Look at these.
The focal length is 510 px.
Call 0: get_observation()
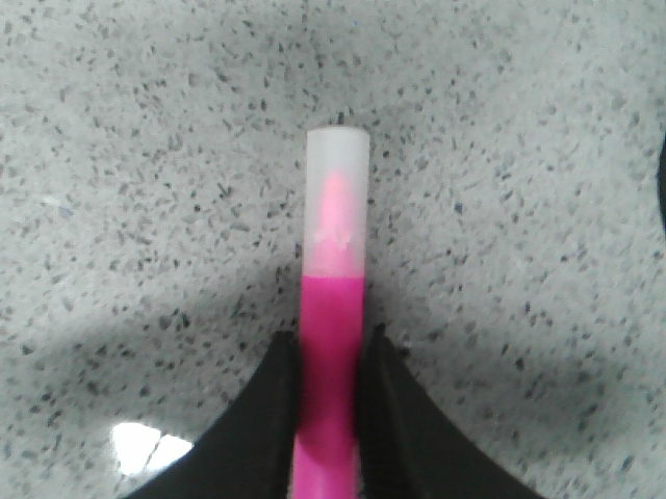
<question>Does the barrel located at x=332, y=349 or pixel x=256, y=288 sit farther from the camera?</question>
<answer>I'd go with pixel x=256, y=288.</answer>
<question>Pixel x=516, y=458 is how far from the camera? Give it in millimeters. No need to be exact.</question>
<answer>Roughly 132 mm from the viewpoint.</answer>
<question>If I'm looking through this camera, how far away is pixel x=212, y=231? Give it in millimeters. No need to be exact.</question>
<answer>It's roughly 127 mm from the lens.</answer>
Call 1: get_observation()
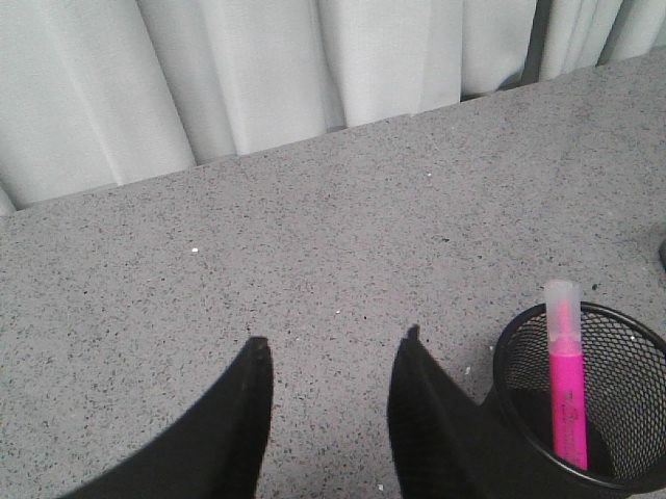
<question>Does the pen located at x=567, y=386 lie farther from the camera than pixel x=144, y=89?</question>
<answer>No.</answer>
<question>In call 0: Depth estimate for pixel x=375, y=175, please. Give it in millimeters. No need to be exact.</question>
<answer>It's roughly 130 mm from the lens.</answer>
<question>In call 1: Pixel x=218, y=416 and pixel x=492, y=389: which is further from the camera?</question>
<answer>Pixel x=492, y=389 lies farther out.</answer>
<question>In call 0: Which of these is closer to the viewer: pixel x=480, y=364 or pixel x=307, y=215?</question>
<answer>Pixel x=307, y=215 is the nearer one.</answer>
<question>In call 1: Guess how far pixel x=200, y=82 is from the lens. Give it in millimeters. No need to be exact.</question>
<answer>It's about 435 mm away.</answer>
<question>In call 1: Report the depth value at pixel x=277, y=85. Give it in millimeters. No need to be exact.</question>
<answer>Depth: 445 mm.</answer>
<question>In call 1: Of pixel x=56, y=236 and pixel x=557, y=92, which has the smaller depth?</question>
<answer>Pixel x=56, y=236 sits closer.</answer>
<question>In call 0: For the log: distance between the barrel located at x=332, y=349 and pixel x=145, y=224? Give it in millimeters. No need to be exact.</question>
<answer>The distance is about 57 mm.</answer>
